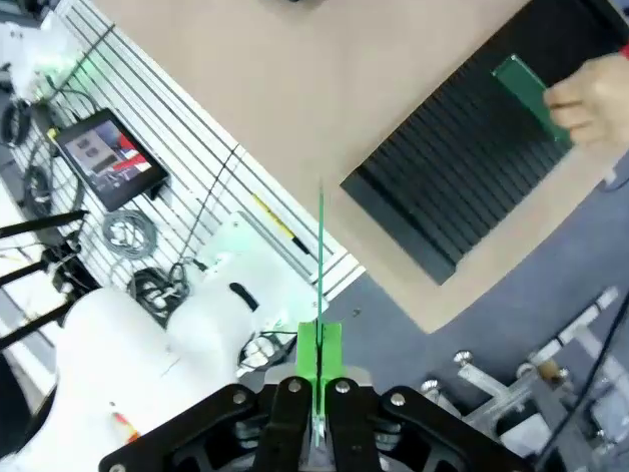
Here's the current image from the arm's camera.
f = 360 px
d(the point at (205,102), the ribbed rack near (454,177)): 364 mm.
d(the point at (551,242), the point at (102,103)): 1561 mm.
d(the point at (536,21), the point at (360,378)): 492 mm.
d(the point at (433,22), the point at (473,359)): 1385 mm.
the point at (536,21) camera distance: 348 mm.
